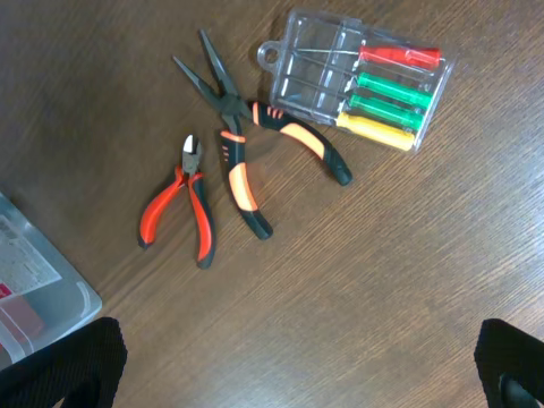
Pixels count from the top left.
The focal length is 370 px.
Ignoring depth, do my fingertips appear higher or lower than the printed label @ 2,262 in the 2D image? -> lower
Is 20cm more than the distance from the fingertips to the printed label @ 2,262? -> no
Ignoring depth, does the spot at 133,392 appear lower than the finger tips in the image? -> yes
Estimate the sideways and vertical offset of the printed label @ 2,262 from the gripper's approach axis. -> 24.6cm left / 9.9cm down
